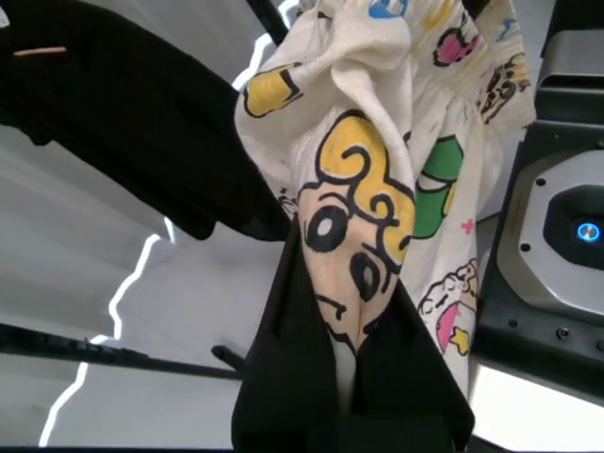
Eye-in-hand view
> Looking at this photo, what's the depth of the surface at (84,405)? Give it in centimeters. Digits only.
142.9
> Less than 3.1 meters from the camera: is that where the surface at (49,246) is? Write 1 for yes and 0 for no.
1
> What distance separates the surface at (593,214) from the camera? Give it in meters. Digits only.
0.343
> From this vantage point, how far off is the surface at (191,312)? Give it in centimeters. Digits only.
139.1
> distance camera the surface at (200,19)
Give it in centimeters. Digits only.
153.4
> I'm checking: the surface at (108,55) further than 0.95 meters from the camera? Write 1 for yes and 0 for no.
0
